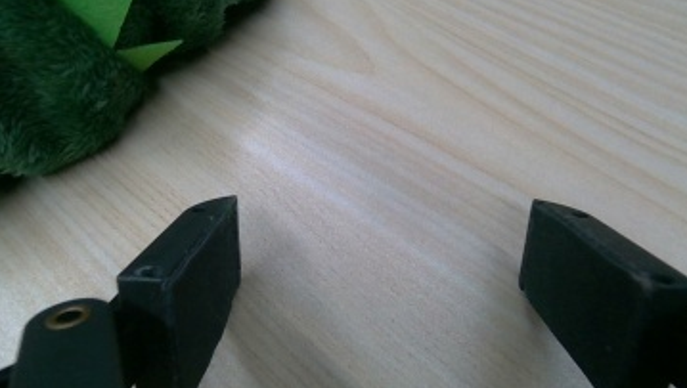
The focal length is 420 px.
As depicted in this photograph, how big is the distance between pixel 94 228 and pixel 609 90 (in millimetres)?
168

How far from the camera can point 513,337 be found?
101 millimetres

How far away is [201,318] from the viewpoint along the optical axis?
2.77 inches

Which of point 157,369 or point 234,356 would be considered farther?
point 234,356

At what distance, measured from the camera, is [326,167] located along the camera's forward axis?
0.125 m

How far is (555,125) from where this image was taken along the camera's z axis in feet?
0.438

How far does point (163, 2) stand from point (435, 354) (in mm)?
126

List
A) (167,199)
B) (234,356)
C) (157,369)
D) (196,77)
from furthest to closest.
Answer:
(196,77)
(167,199)
(234,356)
(157,369)

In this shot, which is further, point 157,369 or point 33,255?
point 33,255

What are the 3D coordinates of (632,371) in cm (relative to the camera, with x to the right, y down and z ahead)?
(4.2, 2.6, 6.0)

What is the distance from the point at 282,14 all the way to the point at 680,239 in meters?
0.149

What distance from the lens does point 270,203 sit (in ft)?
0.390

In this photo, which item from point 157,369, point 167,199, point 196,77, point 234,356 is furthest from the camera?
point 196,77

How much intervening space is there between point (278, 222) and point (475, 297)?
56mm

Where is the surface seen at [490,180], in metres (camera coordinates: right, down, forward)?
(0.043, -0.004, 0.123)

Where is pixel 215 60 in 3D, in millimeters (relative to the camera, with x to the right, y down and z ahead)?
(-46, -48, 147)

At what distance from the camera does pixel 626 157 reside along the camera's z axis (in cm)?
12.8

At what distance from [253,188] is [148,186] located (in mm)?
31

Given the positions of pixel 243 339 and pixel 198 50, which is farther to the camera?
pixel 198 50

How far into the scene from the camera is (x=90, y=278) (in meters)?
0.108

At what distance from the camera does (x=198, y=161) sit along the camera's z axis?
0.126 metres

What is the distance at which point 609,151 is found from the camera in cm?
12.9

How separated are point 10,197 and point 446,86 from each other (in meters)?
0.139
